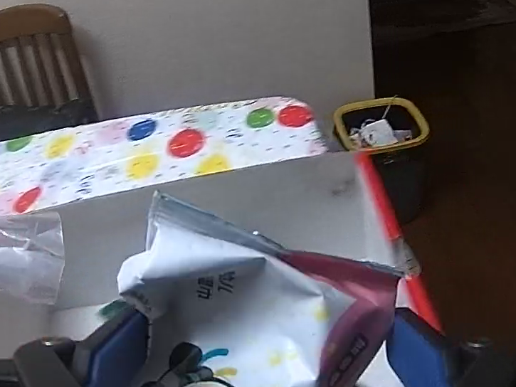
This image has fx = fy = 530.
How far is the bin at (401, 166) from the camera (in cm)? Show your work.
Physical span ≈ 28.2 cm
Edge pixels: (360, 101), (424, 186)
Span in the image = √((424 − 360)² + (186 − 101)²) = 106 px
Depth = focal length × physical span / span in the image = 530 × 28.2 / 106 = 141.0 cm
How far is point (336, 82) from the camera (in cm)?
137.4
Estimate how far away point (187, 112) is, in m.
0.617
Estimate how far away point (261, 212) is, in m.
0.368
